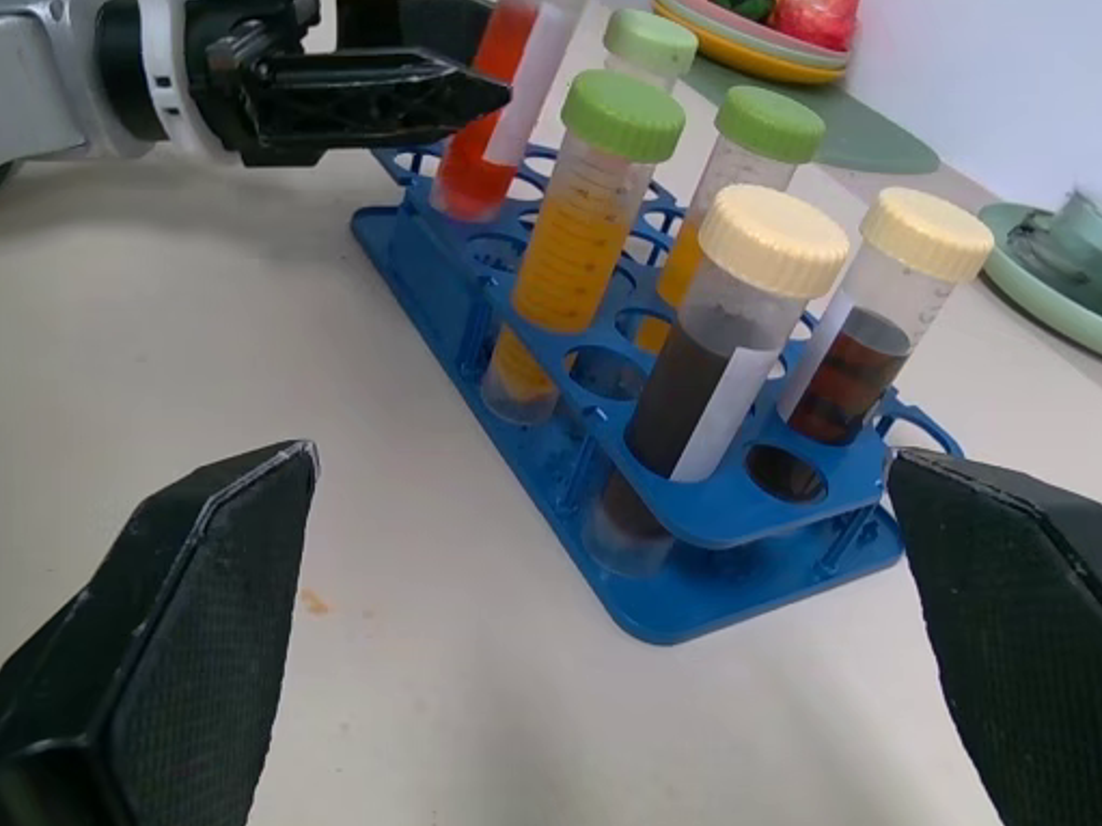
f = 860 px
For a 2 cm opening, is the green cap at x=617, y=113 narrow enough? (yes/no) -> No.
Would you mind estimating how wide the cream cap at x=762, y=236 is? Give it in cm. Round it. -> 3 cm.
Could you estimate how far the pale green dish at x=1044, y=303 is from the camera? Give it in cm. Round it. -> 51 cm.
